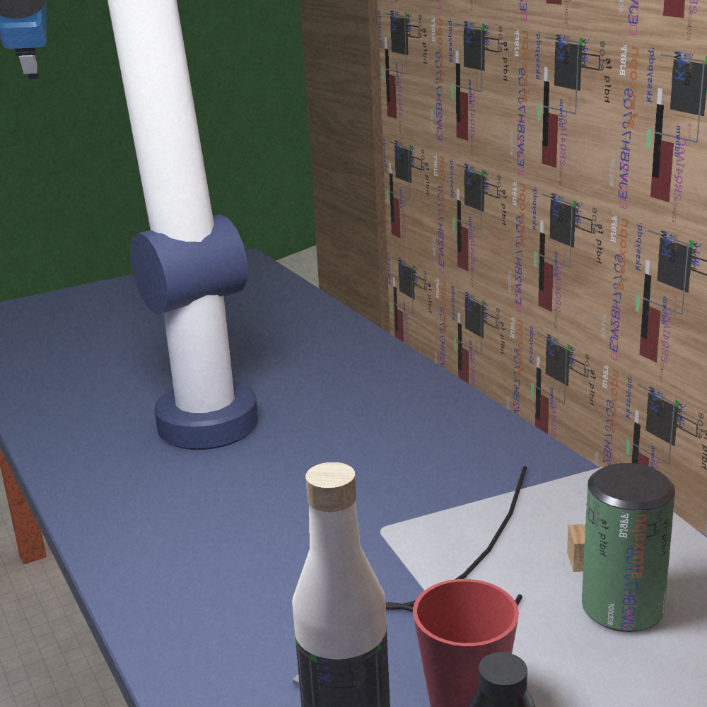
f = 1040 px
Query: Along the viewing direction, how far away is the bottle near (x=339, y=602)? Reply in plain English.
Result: Measured from the camera, the bottle near (x=339, y=602) is 64.2 cm away.
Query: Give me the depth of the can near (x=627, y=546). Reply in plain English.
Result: Seen from the camera, the can near (x=627, y=546) lies at a depth of 79.7 cm.
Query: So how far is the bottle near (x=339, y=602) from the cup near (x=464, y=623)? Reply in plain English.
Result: The direct distance between the bottle near (x=339, y=602) and the cup near (x=464, y=623) works out to 16.6 cm.
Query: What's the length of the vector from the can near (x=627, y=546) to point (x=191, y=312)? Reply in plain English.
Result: The distance separating the can near (x=627, y=546) and point (x=191, y=312) is roughly 52.1 cm.
